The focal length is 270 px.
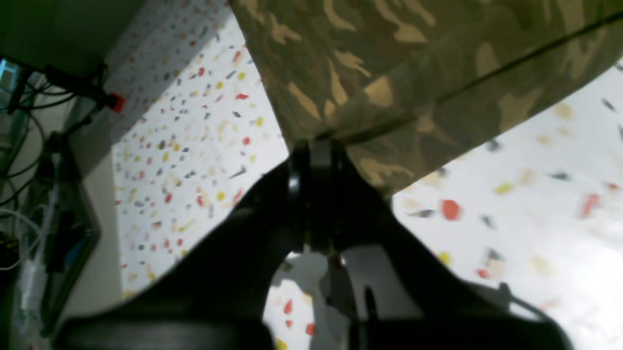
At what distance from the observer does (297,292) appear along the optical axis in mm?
213

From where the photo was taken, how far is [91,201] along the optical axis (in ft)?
1.515

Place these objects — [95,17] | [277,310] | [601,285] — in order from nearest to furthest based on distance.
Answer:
[601,285]
[277,310]
[95,17]

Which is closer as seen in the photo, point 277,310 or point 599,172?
point 599,172

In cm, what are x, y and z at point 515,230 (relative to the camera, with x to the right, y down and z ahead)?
(11.2, 2.9, 14.7)

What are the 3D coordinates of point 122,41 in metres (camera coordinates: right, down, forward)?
(-0.403, -0.285, 0.543)

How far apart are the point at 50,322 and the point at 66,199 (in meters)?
0.212

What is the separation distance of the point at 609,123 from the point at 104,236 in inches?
22.44

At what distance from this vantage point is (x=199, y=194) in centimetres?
30.3

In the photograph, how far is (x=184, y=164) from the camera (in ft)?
1.083

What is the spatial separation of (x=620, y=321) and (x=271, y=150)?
24.9 centimetres

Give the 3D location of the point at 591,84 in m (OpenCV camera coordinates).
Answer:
(0.150, -0.051, 0.142)

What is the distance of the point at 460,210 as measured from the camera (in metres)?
0.164

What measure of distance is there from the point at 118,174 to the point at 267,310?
367 millimetres

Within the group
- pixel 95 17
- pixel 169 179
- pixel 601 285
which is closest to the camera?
pixel 601 285

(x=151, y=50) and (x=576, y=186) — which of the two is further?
(x=151, y=50)

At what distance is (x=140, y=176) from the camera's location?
385 mm

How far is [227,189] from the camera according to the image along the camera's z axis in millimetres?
280

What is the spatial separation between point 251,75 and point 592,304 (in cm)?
32.0

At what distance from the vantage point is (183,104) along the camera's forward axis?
1.185 ft

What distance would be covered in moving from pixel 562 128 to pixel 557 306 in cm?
9.5

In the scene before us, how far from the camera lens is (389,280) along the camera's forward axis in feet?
0.203

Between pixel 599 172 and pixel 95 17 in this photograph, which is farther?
pixel 95 17
